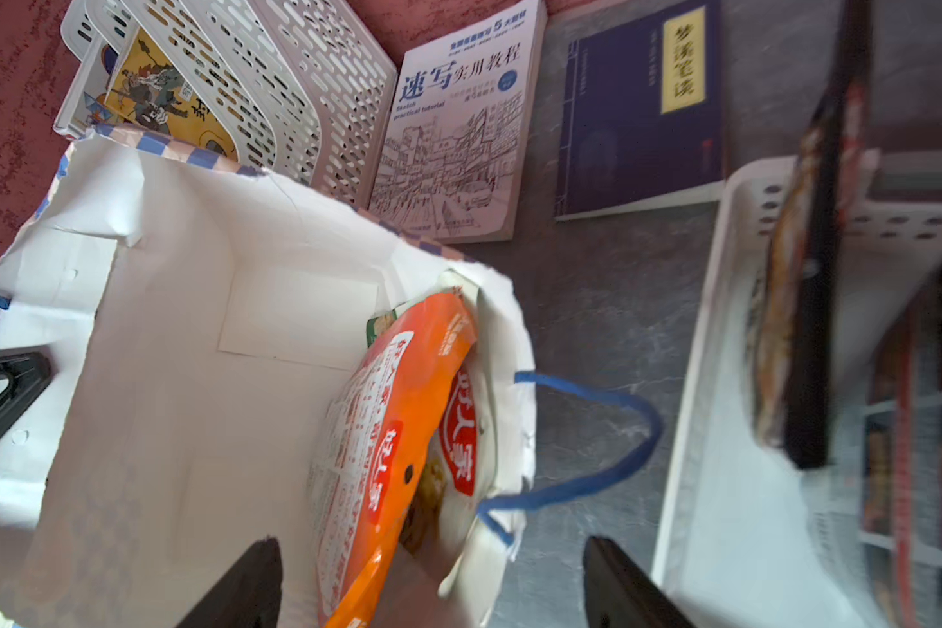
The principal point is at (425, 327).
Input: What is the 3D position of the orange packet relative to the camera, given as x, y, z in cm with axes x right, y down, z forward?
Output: (-1.7, 3.6, 17.3)
